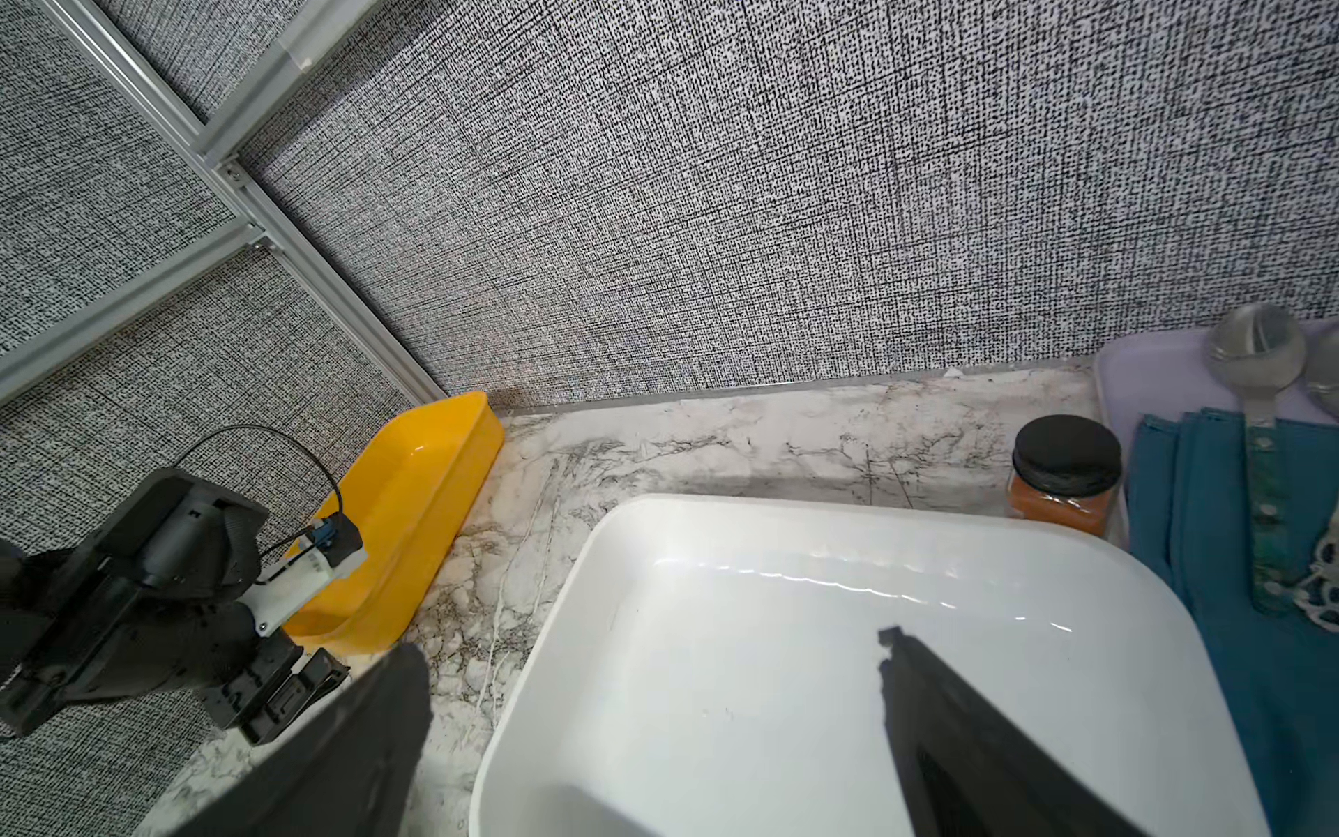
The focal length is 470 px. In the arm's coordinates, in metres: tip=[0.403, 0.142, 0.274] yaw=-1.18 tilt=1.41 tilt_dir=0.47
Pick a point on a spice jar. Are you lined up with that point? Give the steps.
Spice jar: at (1061, 475)
Where the gripper would land if lowered straight down: below the image
Offset right in the image: about 0.157 m
Offset up in the image: about 0.128 m
Image right, in the arm's axes = (cos(yaw), sin(yaw)) = (cos(-1.18), sin(-1.18)) = (0.381, -0.925)
Image up, in the arm's axes = (-sin(yaw), cos(yaw)) = (0.925, 0.381)
Move = offset right * image right + offset up * image up = 0.157 * (0.381, -0.925) + 0.128 * (0.925, 0.381) = (0.178, -0.096) m
Goal = tip + move = (0.403, 0.142) + (0.178, -0.096) = (0.581, 0.046) m
Length of the move = sqrt(0.178^2 + (-0.096)^2) = 0.202 m
Lined up (within 0.02 m)? 0.202 >= 0.02, so no
